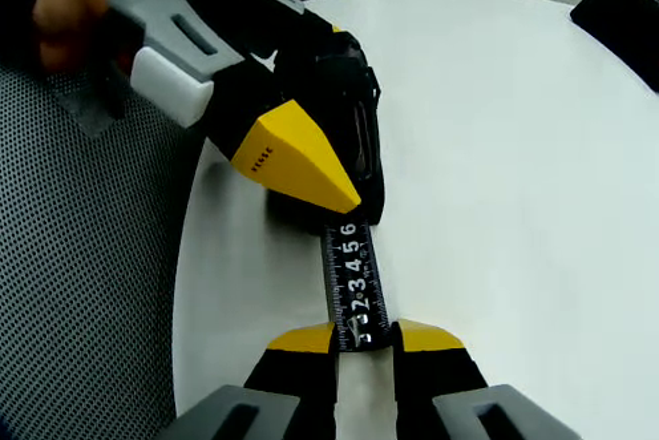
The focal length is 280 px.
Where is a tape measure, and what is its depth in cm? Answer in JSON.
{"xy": [351, 273], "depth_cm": 12.6}
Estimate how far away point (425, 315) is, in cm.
12.5
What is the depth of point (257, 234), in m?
0.158
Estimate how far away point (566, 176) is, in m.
0.160
